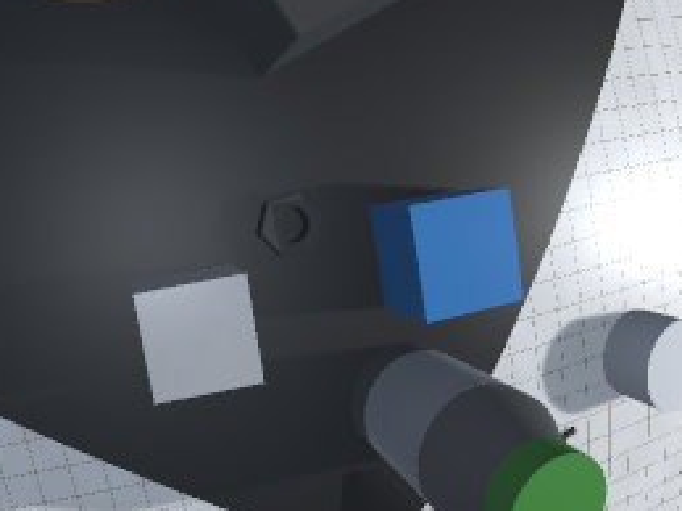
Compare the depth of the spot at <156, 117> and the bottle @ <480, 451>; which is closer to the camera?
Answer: Looks like the bottle @ <480, 451>.
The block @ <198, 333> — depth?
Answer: Approximately 19 cm.
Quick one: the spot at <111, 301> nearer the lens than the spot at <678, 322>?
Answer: Yes
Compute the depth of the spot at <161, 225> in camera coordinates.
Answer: I'd estimate 22 cm.
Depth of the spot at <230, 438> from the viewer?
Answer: 23 cm, roughly.
